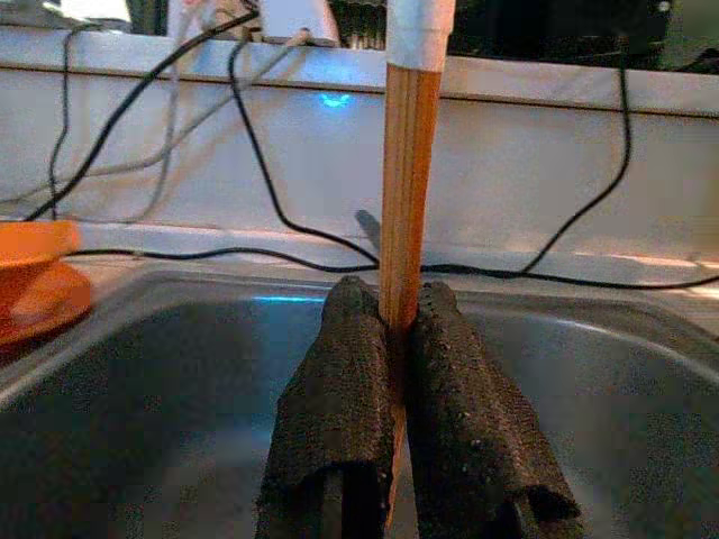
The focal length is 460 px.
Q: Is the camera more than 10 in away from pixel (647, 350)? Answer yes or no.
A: yes
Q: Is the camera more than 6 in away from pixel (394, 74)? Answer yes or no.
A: no
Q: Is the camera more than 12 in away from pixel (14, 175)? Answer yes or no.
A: yes
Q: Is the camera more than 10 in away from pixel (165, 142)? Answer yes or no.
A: yes
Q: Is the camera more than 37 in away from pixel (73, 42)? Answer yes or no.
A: no
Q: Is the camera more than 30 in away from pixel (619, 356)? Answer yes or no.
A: no
